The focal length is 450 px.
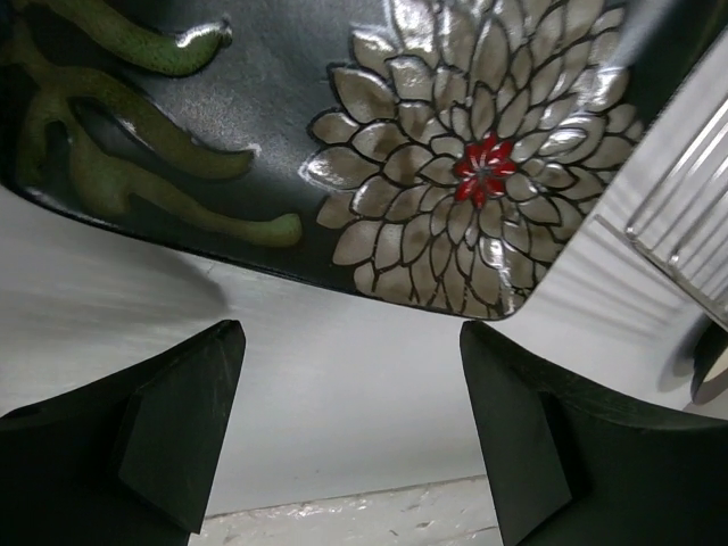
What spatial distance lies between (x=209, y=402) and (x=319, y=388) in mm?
90

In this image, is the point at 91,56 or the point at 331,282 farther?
the point at 331,282

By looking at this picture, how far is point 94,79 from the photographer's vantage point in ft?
0.281

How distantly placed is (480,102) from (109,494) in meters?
0.146

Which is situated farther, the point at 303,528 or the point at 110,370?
the point at 303,528

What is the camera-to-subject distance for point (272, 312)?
16.5 cm

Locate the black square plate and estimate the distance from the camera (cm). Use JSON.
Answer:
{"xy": [478, 171], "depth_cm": 16.4}

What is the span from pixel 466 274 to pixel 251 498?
0.161m

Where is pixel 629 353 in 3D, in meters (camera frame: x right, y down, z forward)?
(0.238, 0.067, 0.400)

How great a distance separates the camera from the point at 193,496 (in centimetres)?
10.8

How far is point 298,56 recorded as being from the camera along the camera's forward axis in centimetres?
11.1

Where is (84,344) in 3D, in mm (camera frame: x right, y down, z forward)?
(-87, 20, 136)

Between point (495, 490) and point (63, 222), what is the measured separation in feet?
0.431

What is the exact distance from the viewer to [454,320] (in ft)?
0.750

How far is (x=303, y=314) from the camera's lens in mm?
174

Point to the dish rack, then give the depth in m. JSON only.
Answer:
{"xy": [683, 217], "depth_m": 0.295}

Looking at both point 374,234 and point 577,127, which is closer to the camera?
point 374,234

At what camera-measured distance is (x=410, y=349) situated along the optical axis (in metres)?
0.224

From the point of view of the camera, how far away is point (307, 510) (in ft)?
0.852
